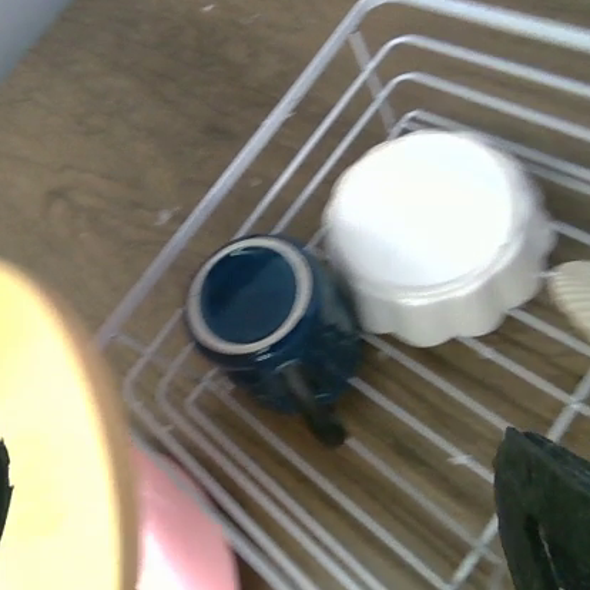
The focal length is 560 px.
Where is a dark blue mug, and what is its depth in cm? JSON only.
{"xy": [268, 315], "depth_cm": 29.5}
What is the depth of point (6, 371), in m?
0.255
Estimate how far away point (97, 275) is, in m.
0.493
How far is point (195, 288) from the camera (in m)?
0.319
